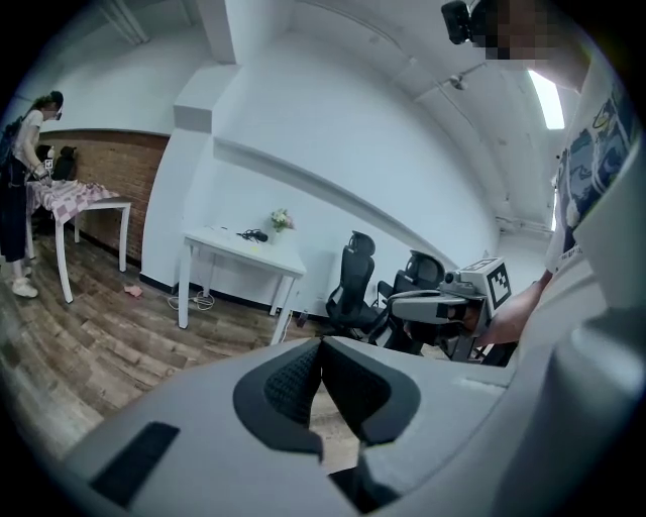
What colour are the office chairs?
Black
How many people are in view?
There are two people in view.
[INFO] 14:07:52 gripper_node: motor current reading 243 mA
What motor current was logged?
The logged motor current was 243 mA.
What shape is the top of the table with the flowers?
The tabletop is rectangular.
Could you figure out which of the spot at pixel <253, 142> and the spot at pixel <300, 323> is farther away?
the spot at pixel <300, 323>
